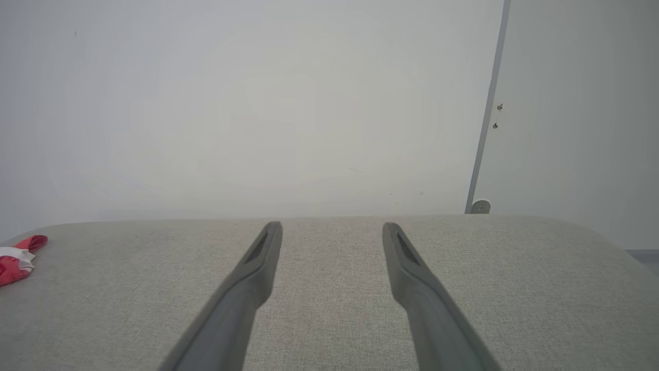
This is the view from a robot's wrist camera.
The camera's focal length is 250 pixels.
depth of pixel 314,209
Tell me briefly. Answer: Roughly 60.1 centimetres from the viewpoint.
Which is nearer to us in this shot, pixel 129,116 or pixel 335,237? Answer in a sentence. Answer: That's pixel 335,237.
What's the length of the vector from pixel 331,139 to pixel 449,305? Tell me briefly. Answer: 47.5 centimetres
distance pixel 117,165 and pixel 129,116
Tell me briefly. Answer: Around 14.0 centimetres, point to point.
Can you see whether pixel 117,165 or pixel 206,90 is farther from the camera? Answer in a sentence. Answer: I think pixel 117,165.
